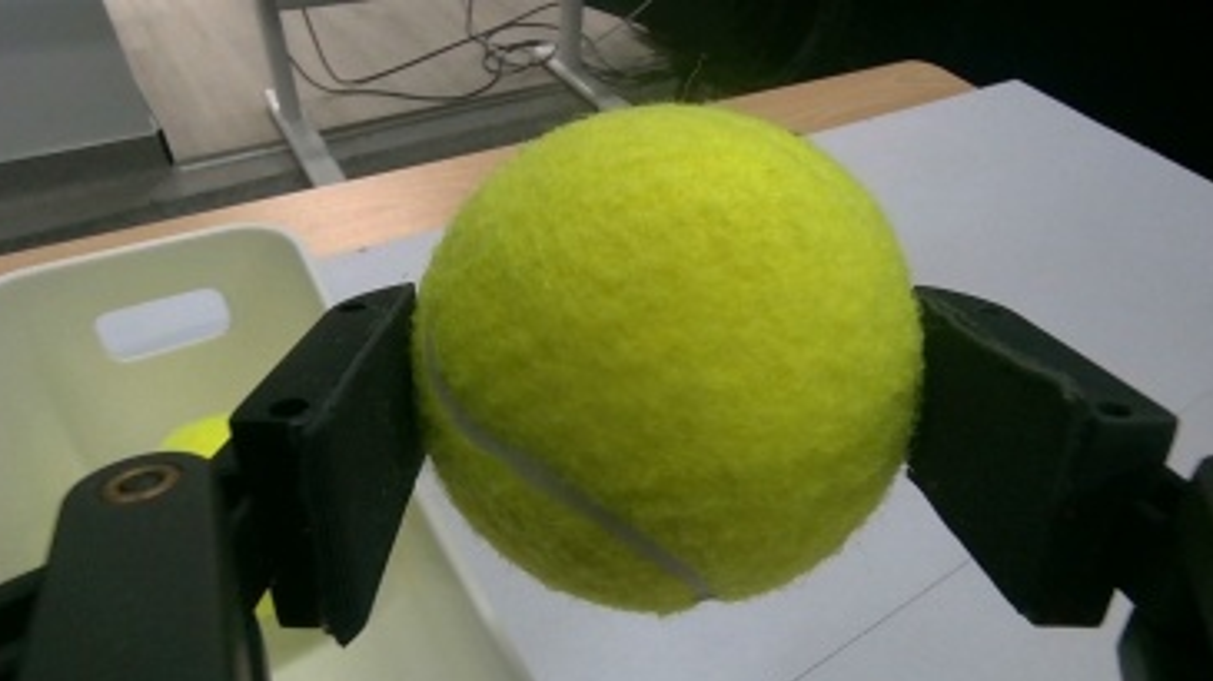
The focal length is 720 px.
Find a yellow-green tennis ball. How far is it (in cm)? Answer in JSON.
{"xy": [669, 337], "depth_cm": 6.5}
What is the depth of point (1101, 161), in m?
0.56
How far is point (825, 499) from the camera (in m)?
0.07
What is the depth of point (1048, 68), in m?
1.19
